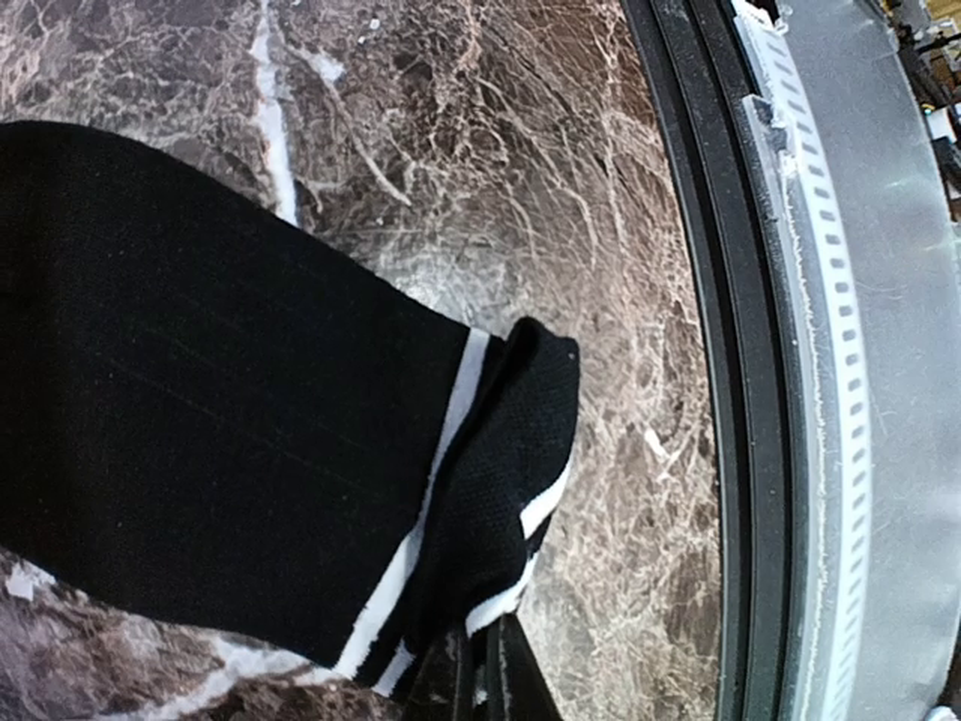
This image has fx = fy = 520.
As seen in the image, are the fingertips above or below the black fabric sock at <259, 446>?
below
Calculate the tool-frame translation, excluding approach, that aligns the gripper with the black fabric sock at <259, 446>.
4.0 cm left / 3.5 cm up
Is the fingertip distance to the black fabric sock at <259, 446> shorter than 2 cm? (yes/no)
no
